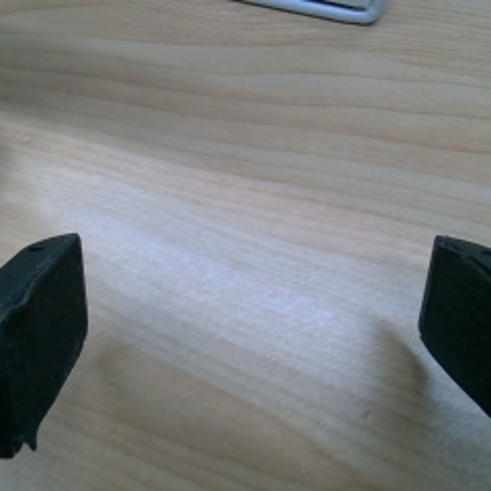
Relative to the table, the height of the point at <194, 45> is 0 mm.
